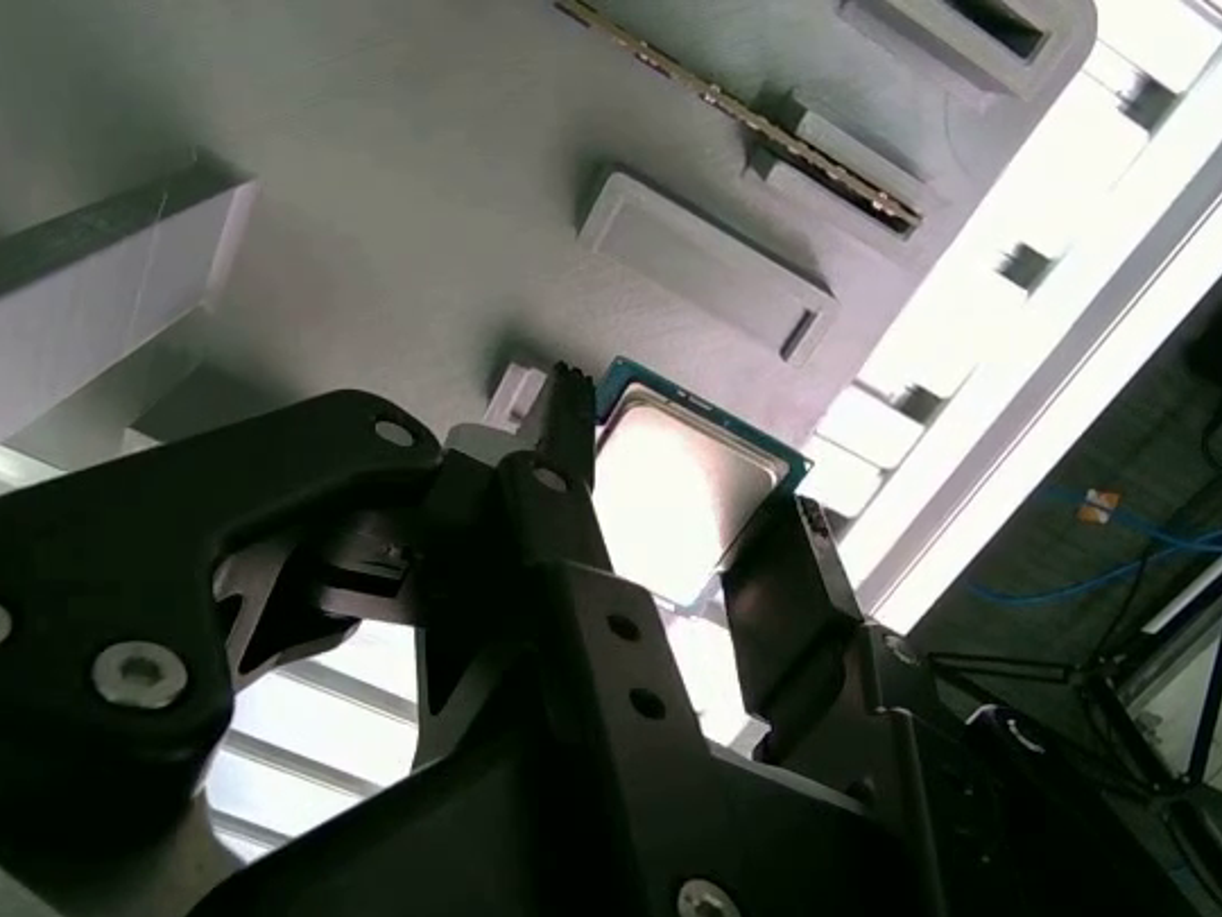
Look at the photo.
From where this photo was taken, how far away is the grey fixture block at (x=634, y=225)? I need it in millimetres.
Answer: 189mm
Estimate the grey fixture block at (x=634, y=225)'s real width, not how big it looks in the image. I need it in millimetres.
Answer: 17mm
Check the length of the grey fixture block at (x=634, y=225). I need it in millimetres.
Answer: 58mm
